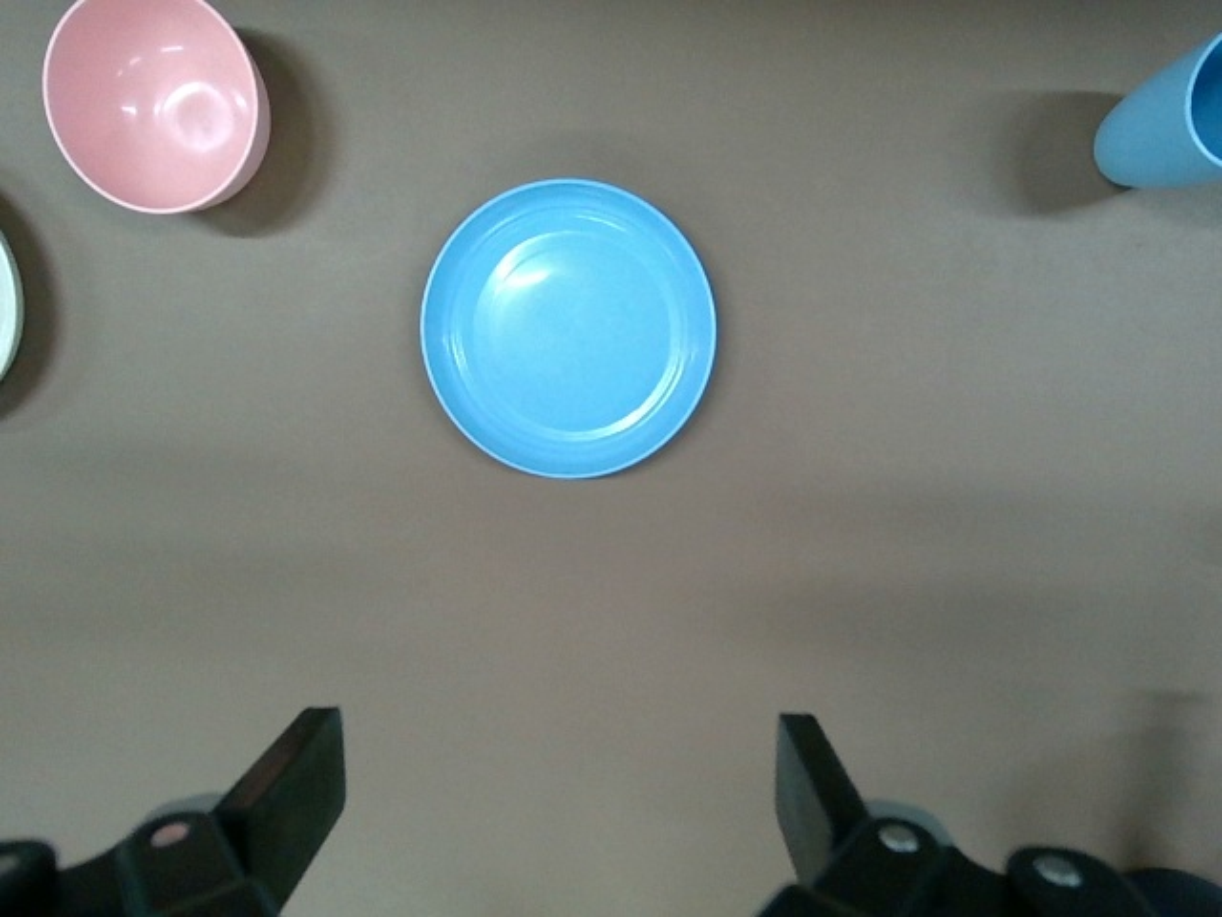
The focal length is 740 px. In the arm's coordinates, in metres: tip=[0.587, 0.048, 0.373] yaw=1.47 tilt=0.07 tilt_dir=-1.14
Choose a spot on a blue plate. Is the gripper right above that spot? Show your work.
Blue plate: pixel (568, 325)
Spot straight below the gripper: (624, 470)
Error right in the image ≈ -0.038 m
Error up in the image ≈ 0.101 m
Image right, in the arm's axes = (cos(yaw), sin(yaw)) = (cos(1.47), sin(1.47)) = (0.101, 0.995)
Image up, in the arm's axes = (-sin(yaw), cos(yaw)) = (-0.995, 0.101)
Move = error right · image right + error up · image up = -0.038 · (0.101, 0.995) + 0.101 · (-0.995, 0.101) = (-0.104, -0.028) m
New position = tip + move = (0.587, 0.048) + (-0.104, -0.028) = (0.483, 0.020) m
Length of the move = √((-0.104)² + (-0.028)²) = 0.108 m
Lined up (within 0.02 m)? 0.108 ≥ 0.02, so no
